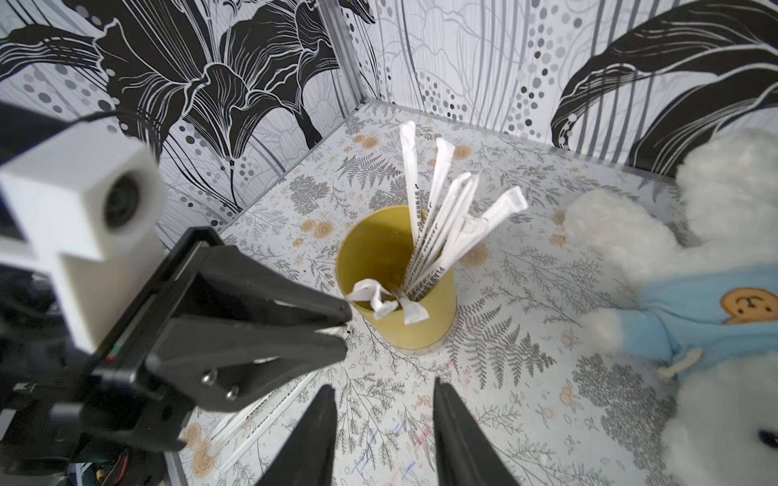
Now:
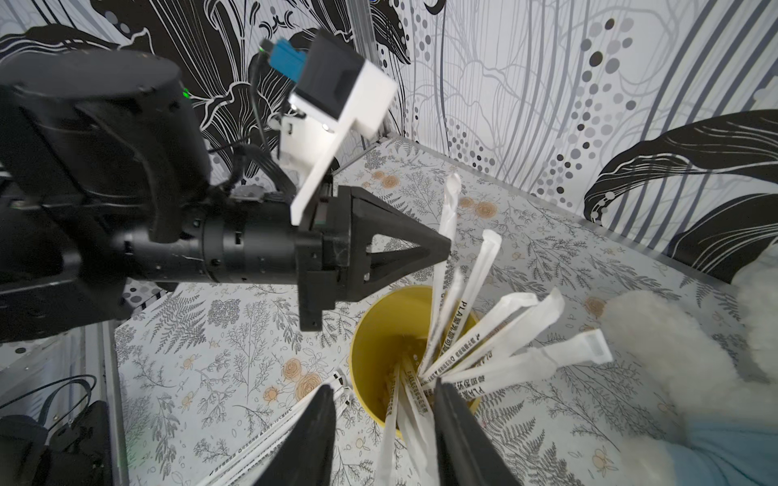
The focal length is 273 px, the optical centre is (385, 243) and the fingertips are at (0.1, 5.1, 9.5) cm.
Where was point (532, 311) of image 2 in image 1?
[470, 185]
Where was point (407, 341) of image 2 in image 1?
[393, 267]
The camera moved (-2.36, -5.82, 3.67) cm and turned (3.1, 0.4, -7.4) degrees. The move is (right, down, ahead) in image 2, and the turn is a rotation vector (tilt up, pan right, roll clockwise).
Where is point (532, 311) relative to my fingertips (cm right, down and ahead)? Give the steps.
In image 1: (470, 185)
Lens distortion: small, but non-square pixels can throw off triangulation
Estimated depth ≈ 16.2 cm
Right of the camera ≈ 8.7 cm
Down from the camera ≈ 3.8 cm
From the fingertips = (right, down, depth) − fingertips = (8.7, 3.8, 16.2) − (0.1, 5.1, 9.5) = (8.6, -1.3, 6.7) cm
Is that point where the fingertips would close? no
